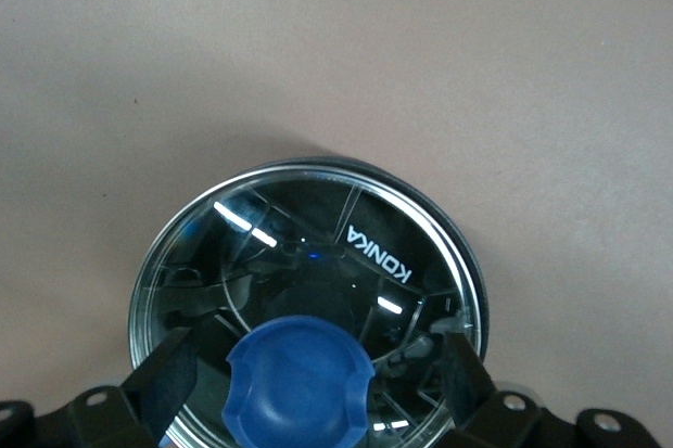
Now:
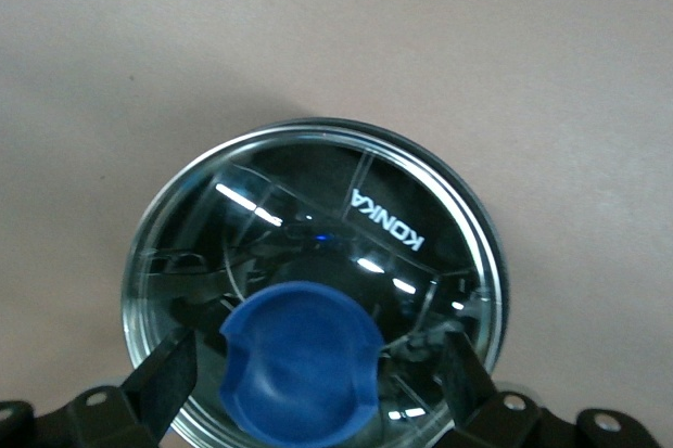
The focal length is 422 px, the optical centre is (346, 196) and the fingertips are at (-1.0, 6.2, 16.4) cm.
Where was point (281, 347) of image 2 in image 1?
[281, 373]
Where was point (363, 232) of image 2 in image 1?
[353, 255]
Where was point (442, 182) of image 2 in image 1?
[430, 220]
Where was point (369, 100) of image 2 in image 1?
[363, 130]
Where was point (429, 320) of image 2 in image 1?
[414, 338]
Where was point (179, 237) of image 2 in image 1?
[178, 252]
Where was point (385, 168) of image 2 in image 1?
[378, 203]
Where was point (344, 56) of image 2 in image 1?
[341, 88]
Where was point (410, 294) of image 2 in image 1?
[397, 314]
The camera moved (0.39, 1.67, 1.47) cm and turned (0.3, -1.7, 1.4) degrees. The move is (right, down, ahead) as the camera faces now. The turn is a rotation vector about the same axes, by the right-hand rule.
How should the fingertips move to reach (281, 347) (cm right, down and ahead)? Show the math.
Match in image 1: (281, 373)
Lens distortion: small
Without the rotation = (281, 373) rotated by (-0.3, 1.7, -1.4) degrees = (298, 376)
Disparity in y = 376 - 347 = 29 px
Pixels from centre = 376 - 196 = 180 px
Depth = (focal length * move down - pixels from centre * move ahead) / disparity = (422 * 1.67 - 180 * 1.47) / 29 = (704.74 - 264.6) / 29 = 440.14 / 29 = 15.2 cm
Right of the camera = (x - centre x) * depth / focal length = (281 - 346) * 15.2 / 422 = -2.3 cm
Down from the camera = (y - centre y) * depth / focal length = (347 - 196) * 15.2 / 422 = 5.4 cm
From the fingertips = (right, down, depth) - fingertips = (-2.3, 5.4, 15.2) - (-1.0, 6.2, 16.4) = (-1.3, -0.8, -1.2) cm
Would closing now pinch that exact spot? yes
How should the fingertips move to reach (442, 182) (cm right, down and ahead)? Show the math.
Match in image 1: (430, 220)
Lens distortion: small
Without the rotation = (430, 220) rotated by (-0.3, 1.7, -1.4) degrees = (444, 220)
Disparity in y = 220 - 182 = 38 px
Pixels from centre = 220 - 196 = 24 px
Depth = (focal length * move down - pixels from centre * move ahead) / disparity = (422 * 1.67 - 24 * 1.47) / 38 = (704.74 - 35.28) / 38 = 669.46 / 38 = 17.6 cm
Right of the camera = (x - centre x) * depth / focal length = (442 - 346) * 17.6 / 422 = 4.0 cm
Down from the camera = (y - centre y) * depth / focal length = (182 - 196) * 17.6 / 422 = -0.6 cm
From the fingertips = (right, down, depth) - fingertips = (4.0, -0.6, 17.6) - (-1.0, 6.2, 16.4) = (5.0, -6.8, 1.2) cm
Would closing now pinch that exact spot? no
